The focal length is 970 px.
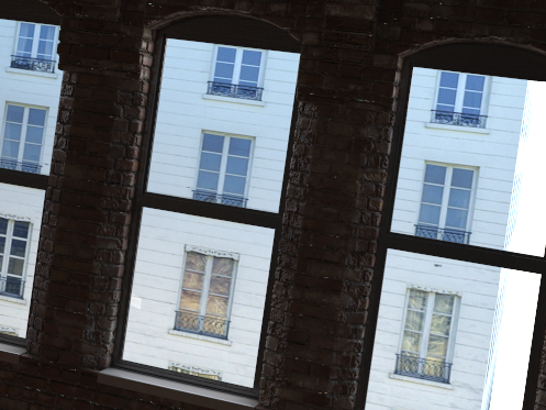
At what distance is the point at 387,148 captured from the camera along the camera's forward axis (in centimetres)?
527

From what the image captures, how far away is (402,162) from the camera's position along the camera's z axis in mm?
5370

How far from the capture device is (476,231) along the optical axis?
17.3 feet

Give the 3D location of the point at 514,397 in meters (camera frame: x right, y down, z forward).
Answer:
(1.28, 1.01, 5.24)

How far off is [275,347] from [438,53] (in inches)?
72.7

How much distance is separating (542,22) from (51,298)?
3166mm

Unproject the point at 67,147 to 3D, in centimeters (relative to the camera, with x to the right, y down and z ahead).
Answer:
(-121, -34, 569)

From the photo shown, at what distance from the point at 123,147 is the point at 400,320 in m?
1.85

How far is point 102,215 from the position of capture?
18.6 ft

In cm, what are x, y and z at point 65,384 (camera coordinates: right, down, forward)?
(-121, 104, 575)

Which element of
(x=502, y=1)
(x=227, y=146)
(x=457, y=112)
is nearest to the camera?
(x=502, y=1)

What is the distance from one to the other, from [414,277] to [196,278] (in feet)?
4.15

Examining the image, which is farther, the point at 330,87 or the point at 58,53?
the point at 58,53

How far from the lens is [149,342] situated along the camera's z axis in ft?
19.0

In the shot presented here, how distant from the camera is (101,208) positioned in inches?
222

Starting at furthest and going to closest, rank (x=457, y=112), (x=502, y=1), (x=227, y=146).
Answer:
(x=227, y=146) → (x=457, y=112) → (x=502, y=1)

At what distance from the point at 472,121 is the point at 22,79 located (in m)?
2.75

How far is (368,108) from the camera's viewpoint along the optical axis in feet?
17.1

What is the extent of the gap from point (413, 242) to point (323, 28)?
1262 millimetres

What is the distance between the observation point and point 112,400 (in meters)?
5.67

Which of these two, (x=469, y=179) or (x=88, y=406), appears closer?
(x=469, y=179)

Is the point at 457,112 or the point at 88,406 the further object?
the point at 88,406

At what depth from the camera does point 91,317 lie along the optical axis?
571 cm
